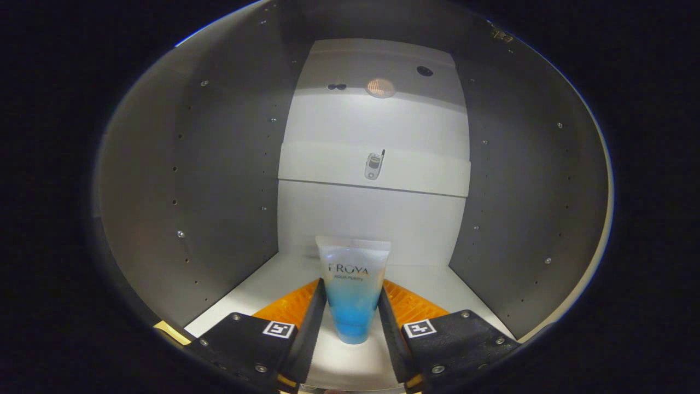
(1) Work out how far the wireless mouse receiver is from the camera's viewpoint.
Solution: wireless mouse receiver not visible
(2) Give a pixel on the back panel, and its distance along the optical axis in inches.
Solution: column 372, row 123, 10.7 inches
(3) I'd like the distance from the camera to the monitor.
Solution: no monitor in this image
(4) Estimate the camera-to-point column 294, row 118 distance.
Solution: about 11.0 inches
